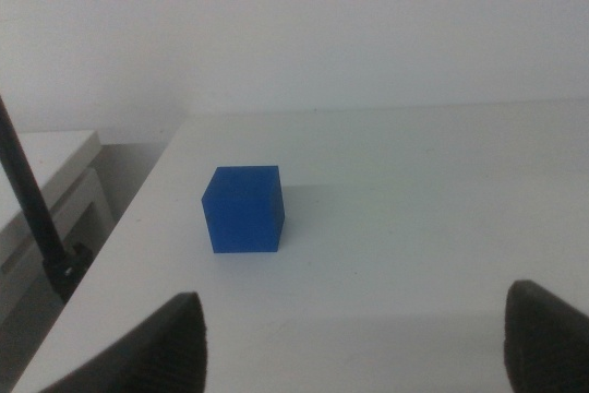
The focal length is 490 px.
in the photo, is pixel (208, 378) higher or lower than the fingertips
Lower.

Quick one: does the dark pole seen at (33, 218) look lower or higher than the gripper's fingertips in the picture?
Higher.

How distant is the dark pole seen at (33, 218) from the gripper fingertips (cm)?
38.9 centimetres.

